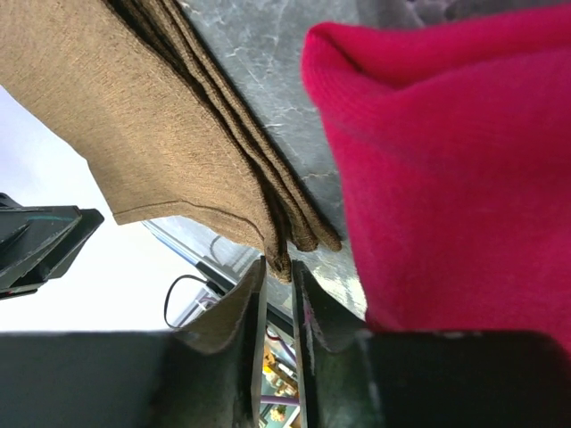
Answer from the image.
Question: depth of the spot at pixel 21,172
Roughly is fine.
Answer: About 50 cm

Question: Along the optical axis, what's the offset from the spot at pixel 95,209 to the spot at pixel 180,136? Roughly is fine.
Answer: About -15 cm

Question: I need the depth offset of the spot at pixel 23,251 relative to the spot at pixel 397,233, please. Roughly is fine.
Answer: About 20 cm

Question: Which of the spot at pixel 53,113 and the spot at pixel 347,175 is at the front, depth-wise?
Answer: The spot at pixel 347,175

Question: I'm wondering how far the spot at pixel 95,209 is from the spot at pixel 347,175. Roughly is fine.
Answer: About 29 cm

